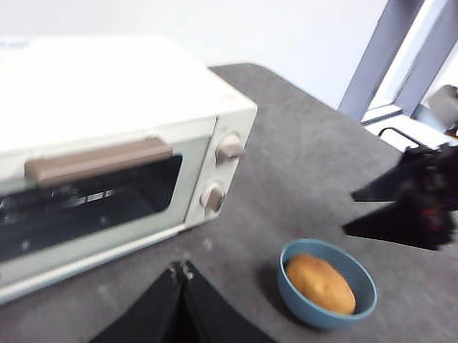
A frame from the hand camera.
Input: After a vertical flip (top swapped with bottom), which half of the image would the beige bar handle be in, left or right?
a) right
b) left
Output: b) left
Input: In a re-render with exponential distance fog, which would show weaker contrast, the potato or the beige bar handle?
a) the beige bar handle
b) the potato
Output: b) the potato
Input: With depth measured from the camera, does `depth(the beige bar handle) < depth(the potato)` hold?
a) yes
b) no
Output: a) yes
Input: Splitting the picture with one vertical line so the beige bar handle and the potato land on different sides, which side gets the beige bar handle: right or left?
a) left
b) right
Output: a) left
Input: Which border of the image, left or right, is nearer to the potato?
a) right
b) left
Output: a) right
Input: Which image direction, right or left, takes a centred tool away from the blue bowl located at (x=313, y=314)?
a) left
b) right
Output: a) left
